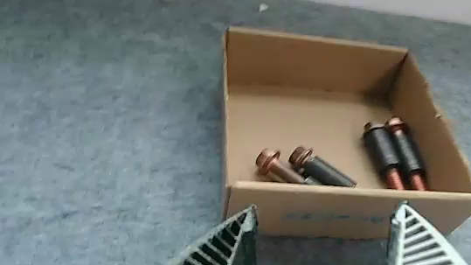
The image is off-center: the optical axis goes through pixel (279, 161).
x, y, z in mm of the copper bolt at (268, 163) relative to the camera (x right, y down, z forward)?

[-7, 1, 260]

